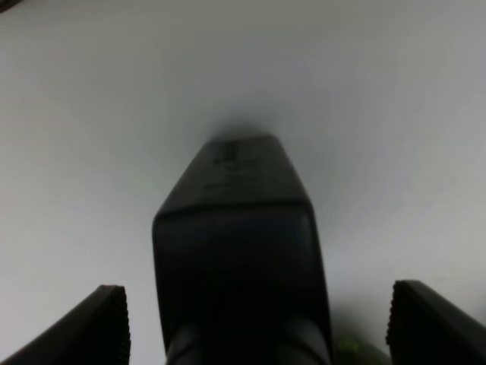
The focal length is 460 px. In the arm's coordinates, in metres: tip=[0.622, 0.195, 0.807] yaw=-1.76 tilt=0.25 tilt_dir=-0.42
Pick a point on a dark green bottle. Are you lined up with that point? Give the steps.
Dark green bottle: at (238, 220)
Spot straight below the gripper: (245, 231)
Offset right in the image ≈ -0.007 m
Offset up in the image ≈ 0.028 m
Image right, in the arm's axes = (cos(yaw), sin(yaw)) = (cos(-1.76), sin(-1.76)) = (-0.188, -0.982)
Image up, in the arm's axes = (-sin(yaw), cos(yaw)) = (0.982, -0.188)
Move = offset right · image right + offset up · image up = -0.007 · (-0.188, -0.982) + 0.028 · (0.982, -0.188) = (0.029, 0.002) m
Goal = tip + move = (0.622, 0.195) + (0.029, 0.002) = (0.651, 0.197) m
Distance to move = √(0.029² + 0.002²) = 0.029 m
Lined up (within 0.02 m)? 0.029 ≥ 0.02, so no
